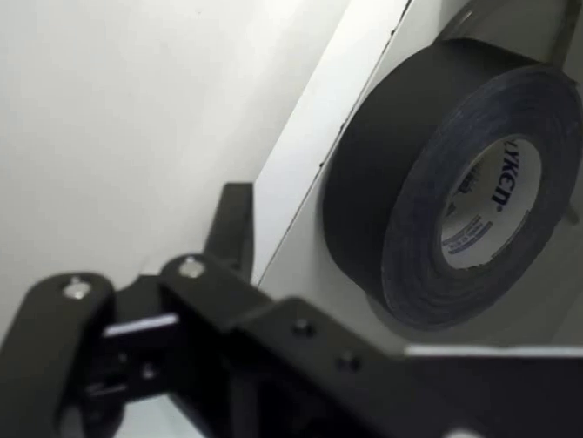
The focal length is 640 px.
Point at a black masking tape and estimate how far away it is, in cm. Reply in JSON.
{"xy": [452, 175], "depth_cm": 30.1}
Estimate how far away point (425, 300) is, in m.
0.330
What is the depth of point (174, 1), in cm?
30.2
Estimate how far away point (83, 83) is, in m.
0.293
